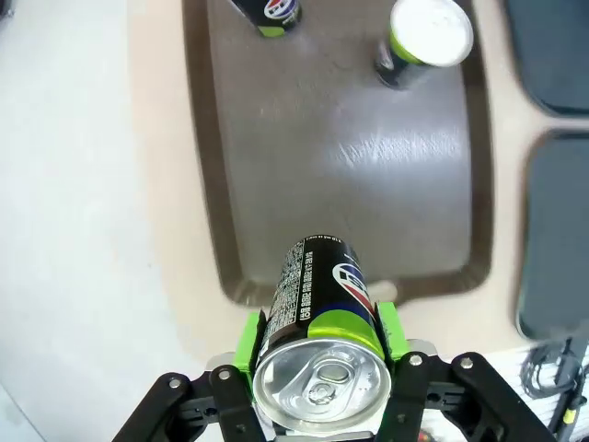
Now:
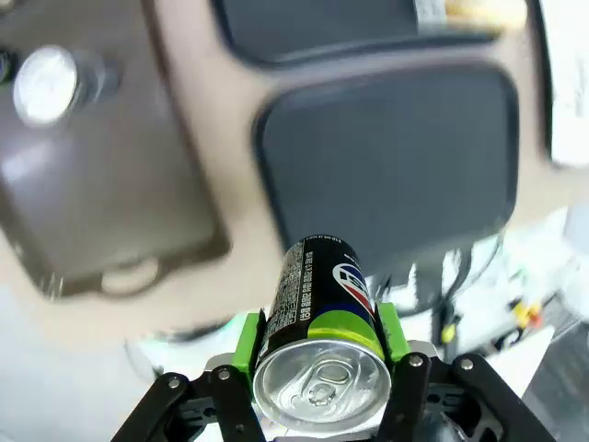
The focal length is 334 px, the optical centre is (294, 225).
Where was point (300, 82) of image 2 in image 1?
[565, 130]
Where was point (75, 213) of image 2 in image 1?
[318, 200]
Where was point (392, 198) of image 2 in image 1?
out of view
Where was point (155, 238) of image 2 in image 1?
[403, 252]
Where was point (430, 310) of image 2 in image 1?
[562, 391]
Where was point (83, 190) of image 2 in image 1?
[341, 176]
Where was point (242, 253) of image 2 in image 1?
[480, 288]
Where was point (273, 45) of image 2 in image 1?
[551, 91]
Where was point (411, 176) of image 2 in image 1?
out of view
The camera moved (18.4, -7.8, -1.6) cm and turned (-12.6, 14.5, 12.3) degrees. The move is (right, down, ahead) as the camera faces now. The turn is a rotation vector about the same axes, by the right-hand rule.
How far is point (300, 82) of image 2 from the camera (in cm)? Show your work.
Match in image 1: (565, 130)
Lens distortion: too large to triangulate
Depth by eye ~ 31.1 cm
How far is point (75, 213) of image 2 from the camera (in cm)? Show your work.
Match in image 1: (318, 200)
Lens distortion: too large to triangulate
Depth by eye ~ 33.1 cm
